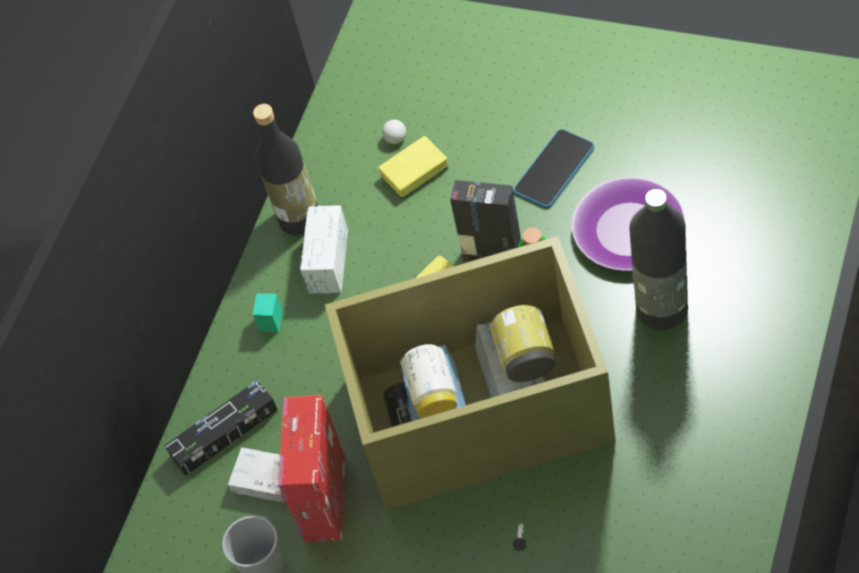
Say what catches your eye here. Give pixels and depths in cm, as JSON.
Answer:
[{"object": "bottle", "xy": [659, 263], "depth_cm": 278.0}, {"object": "box", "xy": [484, 218], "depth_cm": 294.9}]

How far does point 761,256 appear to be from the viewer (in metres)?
2.994

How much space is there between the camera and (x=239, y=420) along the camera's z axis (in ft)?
9.568

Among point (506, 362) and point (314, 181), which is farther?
point (314, 181)

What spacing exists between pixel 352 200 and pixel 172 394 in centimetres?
54.7

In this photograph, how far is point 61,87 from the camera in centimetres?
454.6

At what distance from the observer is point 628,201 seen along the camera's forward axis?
308.7 centimetres

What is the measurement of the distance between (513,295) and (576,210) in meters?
0.263

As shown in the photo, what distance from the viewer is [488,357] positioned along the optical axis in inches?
112.86

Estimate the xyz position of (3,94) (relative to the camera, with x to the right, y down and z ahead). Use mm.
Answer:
(-1086, -489, 4560)

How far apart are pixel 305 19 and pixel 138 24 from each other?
0.443 meters

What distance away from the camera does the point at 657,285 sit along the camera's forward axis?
283.1 centimetres

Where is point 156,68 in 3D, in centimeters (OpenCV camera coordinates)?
(-47.0, -37.4, 307.7)

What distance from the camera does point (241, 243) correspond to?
3.584 metres

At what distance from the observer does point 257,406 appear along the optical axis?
292.6cm

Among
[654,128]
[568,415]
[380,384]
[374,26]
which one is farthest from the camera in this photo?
[374,26]

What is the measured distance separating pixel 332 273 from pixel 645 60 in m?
0.719

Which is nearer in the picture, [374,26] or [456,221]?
[456,221]
